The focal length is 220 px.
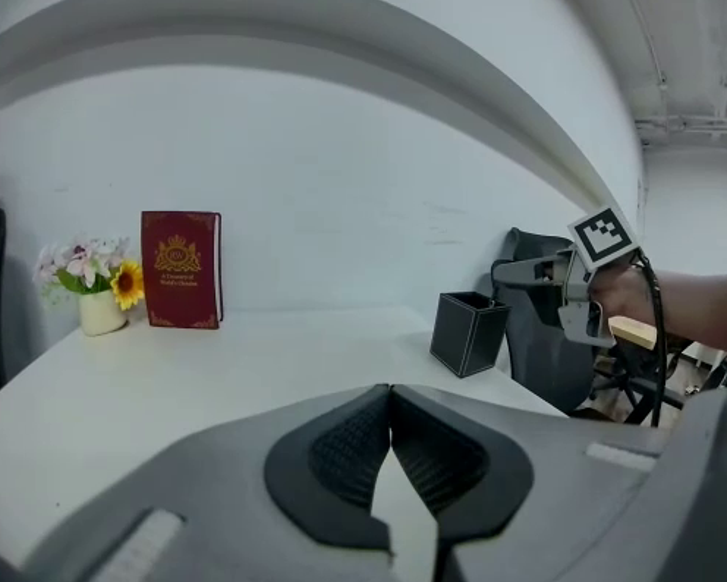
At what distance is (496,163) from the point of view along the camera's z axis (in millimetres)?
631

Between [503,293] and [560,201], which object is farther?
[560,201]

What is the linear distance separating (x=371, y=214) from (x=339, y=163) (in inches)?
5.86

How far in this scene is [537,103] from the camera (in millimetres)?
446

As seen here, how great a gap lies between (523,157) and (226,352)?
1135 mm

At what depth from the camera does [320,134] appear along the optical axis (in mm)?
445

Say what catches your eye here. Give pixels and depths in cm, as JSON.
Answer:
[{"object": "holder", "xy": [469, 332], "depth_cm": 30.0}]

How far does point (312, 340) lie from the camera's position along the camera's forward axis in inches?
16.16

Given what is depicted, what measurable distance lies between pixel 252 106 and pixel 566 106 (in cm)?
115.8

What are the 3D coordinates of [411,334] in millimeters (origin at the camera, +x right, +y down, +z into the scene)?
(101, 95, 463)

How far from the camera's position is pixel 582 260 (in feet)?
0.600

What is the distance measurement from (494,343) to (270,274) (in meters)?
0.484

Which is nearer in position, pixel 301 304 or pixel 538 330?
pixel 301 304

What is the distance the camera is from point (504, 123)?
598 mm

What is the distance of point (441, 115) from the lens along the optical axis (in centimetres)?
52.0

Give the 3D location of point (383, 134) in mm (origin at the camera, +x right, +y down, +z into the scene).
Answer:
(43, -402, 490)

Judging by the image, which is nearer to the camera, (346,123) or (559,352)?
(346,123)

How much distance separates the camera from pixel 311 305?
0.556 metres
